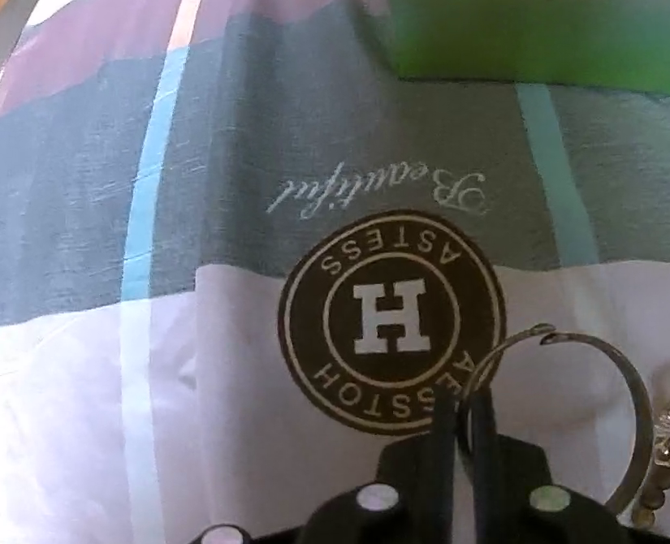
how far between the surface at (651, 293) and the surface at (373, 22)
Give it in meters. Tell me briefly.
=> That's roughly 0.191 metres.
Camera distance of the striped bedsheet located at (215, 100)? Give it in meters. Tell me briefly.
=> 0.231 metres.
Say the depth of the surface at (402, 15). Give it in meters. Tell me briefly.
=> Its depth is about 0.183 metres.
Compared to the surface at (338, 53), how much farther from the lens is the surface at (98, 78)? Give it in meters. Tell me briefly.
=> By about 0.040 metres.
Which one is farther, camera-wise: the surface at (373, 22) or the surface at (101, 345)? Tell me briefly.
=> The more distant is the surface at (373, 22).
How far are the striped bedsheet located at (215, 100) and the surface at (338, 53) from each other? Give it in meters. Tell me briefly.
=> Around 0.065 metres, point to point.
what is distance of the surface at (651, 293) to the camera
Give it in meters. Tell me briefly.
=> The depth is 0.159 metres.
